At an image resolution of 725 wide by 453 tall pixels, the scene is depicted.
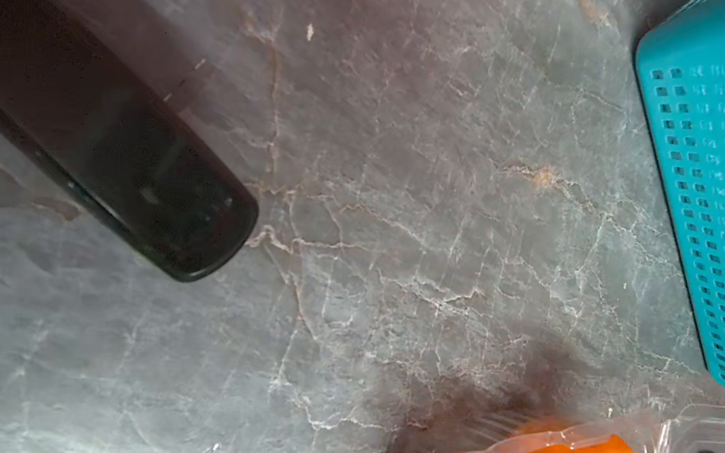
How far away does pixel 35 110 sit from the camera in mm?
117

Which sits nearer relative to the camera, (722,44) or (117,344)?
(117,344)

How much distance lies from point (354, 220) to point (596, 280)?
175 millimetres

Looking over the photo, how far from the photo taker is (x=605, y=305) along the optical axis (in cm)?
28.4

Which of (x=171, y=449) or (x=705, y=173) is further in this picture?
(x=705, y=173)

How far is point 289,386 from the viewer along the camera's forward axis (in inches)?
7.59

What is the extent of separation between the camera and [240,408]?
18.5 cm

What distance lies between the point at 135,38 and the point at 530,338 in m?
0.219

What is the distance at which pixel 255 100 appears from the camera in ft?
0.582

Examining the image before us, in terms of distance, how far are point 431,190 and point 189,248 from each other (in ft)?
0.381

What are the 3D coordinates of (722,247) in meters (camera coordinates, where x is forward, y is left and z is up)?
(0.274, -0.239, -0.014)

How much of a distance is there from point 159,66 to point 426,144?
104mm

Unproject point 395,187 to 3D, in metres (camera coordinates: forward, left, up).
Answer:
(0.206, -0.016, 0.016)

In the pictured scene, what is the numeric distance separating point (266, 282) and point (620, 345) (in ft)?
0.795

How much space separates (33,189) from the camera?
0.154 meters

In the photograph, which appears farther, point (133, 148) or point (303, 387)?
point (303, 387)

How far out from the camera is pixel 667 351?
326mm

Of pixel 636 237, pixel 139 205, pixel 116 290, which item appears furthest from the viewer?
pixel 636 237

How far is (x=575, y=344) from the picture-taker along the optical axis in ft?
0.896

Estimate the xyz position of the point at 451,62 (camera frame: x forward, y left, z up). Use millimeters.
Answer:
(214, -43, 72)

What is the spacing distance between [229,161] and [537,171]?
6.22 inches

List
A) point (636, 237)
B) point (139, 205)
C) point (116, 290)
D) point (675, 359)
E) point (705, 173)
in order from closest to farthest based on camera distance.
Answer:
point (139, 205), point (116, 290), point (705, 173), point (636, 237), point (675, 359)

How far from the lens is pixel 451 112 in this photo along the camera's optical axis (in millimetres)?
216
